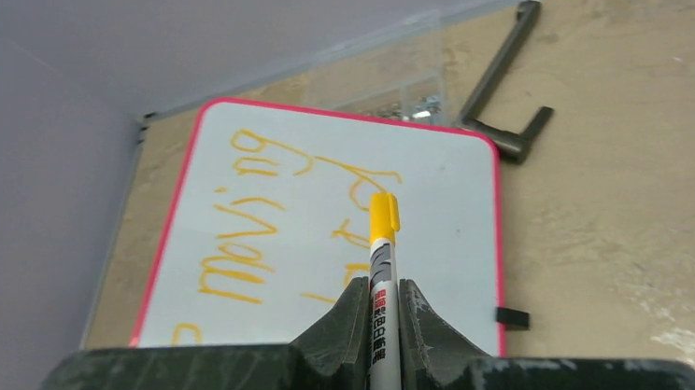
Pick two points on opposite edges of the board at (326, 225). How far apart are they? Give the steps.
True span ≈ 29.8 cm
Opposite edges: (166, 222), (498, 229)
Span in pixels = √((498 - 166)² + (229 - 222)²) = 332 px
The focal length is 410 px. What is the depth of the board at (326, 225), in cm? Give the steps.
Distance = focal length · true span / span in pixels = 410 · 29.8 / 332 = 36.8 cm
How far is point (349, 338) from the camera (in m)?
0.09
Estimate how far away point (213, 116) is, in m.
0.39
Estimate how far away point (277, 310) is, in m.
0.33
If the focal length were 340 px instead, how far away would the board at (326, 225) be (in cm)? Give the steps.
Distance = focal length · true span / span in pixels = 340 · 29.8 / 332 = 30.5 cm
